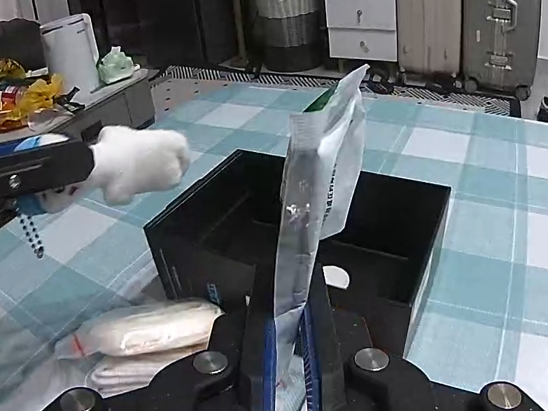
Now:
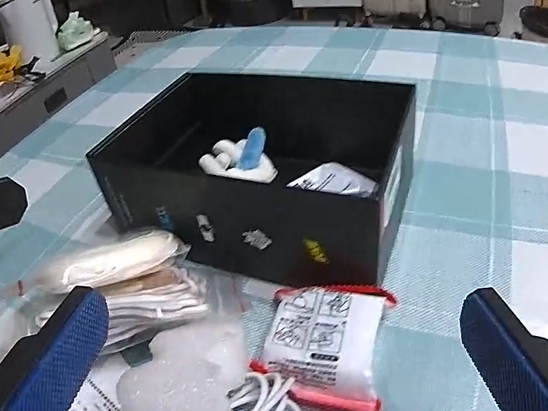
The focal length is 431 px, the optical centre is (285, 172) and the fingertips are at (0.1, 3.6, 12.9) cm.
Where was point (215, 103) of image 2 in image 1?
[263, 181]
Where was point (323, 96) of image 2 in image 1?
[366, 190]
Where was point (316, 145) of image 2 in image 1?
[355, 231]
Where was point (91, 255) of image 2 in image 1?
[147, 324]
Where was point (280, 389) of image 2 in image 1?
out of view
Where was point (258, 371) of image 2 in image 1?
out of view
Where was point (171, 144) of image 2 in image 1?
[220, 217]
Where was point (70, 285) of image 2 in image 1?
[128, 349]
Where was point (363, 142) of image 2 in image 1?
[399, 239]
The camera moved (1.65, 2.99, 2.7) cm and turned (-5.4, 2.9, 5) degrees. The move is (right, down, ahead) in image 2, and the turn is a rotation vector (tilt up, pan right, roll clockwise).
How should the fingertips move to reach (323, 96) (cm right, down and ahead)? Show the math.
Match in image 1: (366, 190)
Lens distortion: small
Corrected for the turn = (366, 190) rotated by (5.4, -2.9, -5) degrees = (343, 143)
Parallax in y = 143 − 96 = 47 px
Pixels from centre = 143 − 172 = -29 px
Depth = (focal length × move down − pixels from centre × move ahead) / parallax = (431 × 2.99 − (-29) × 2.7) / 47 = (1288.69 − (-78.3)) / 47 = 1366.99 / 47 = 29.1 cm
Right of the camera = (x − centre x) × depth / focal length = (323 − 285) × 29.1 / 431 = 2.6 cm
Down from the camera = (y − centre y) × depth / focal length = (96 − 172) × 29.1 / 431 = -5.1 cm
From the fingertips = (right, down, depth) − fingertips = (2.6, -5.1, 29.1) − (0.1, 3.6, 12.9) = (2.5, -8.7, 16.2) cm
If I closed now, would that point be between the fingertips? no
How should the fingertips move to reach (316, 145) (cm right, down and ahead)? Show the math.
Match in image 1: (355, 231)
Lens distortion: small
Corrected for the turn = (355, 231) rotated by (5.4, -2.9, -5) degrees = (335, 185)
Parallax in y = 185 − 145 = 40 px
Pixels from centre = 185 − 172 = 13 px
Depth = (focal length × move down − pixels from centre × move ahead) / parallax = (431 × 2.99 − 13 × 2.7) / 40 = (1288.69 − 35.1) / 40 = 1253.59 / 40 = 31.3 cm
Right of the camera = (x − centre x) × depth / focal length = (316 − 285) × 31.3 / 431 = 2.3 cm
Down from the camera = (y − centre y) × depth / focal length = (145 − 172) × 31.3 / 431 = -2.0 cm
From the fingertips = (right, down, depth) − fingertips = (2.3, -2.0, 31.3) − (0.1, 3.6, 12.9) = (2.2, -5.6, 18.4) cm
If I closed now, would that point be between the fingertips? no
